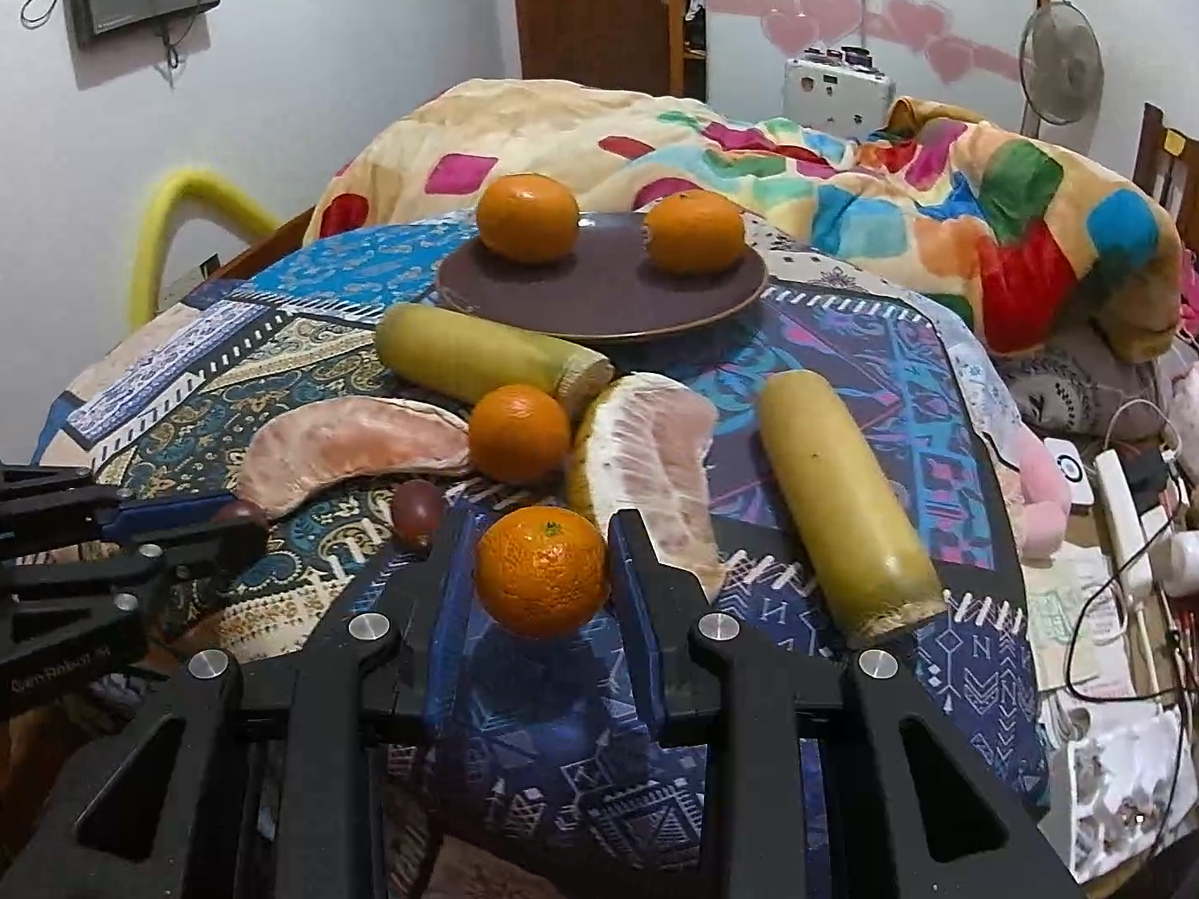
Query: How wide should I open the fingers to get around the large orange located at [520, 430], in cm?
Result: 3.6
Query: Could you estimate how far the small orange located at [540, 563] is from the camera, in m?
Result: 0.108
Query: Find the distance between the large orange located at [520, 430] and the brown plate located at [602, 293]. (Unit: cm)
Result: 15.3
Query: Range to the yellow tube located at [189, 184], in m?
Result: 1.053
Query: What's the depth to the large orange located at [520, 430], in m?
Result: 0.181
